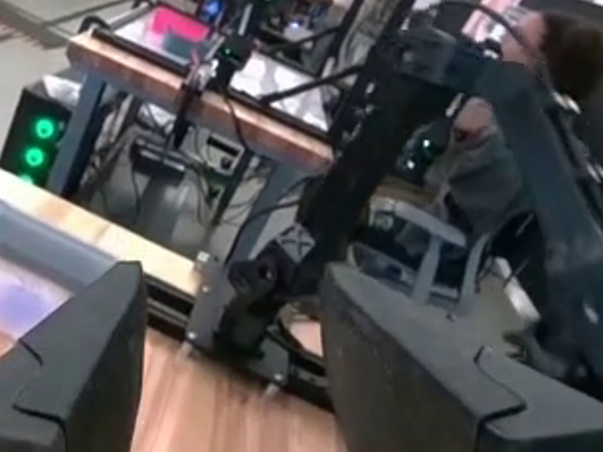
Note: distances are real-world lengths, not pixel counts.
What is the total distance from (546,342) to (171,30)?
175.3 cm

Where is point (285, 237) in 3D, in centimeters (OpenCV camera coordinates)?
(-1.9, 1.2, 69.7)

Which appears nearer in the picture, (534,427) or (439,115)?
(534,427)

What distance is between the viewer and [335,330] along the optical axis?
0.099 m

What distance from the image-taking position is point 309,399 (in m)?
0.765

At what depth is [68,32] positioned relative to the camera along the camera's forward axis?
15.134ft

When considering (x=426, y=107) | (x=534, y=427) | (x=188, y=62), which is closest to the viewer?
(x=534, y=427)

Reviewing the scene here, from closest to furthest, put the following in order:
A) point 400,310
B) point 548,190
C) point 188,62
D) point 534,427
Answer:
point 534,427
point 400,310
point 548,190
point 188,62

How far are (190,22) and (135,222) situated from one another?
893 mm

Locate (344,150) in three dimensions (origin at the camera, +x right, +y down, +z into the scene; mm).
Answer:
(41, -77, 662)

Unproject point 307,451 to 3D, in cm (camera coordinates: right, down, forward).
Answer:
(0.3, 23.3, 69.2)

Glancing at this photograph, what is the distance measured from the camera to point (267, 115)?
1825mm

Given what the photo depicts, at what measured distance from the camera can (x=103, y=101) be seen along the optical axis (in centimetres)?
186.9

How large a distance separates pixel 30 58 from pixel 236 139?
2.740m

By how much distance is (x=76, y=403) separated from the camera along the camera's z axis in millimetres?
59

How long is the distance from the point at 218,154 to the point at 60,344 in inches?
120.60

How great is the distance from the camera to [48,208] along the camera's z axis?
0.815 meters

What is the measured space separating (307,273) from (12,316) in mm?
306

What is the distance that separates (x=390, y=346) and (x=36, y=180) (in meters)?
2.336

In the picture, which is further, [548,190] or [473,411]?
[548,190]

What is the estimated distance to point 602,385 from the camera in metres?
0.499

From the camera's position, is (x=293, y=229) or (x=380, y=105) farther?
(x=293, y=229)

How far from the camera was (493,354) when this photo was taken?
0.265ft
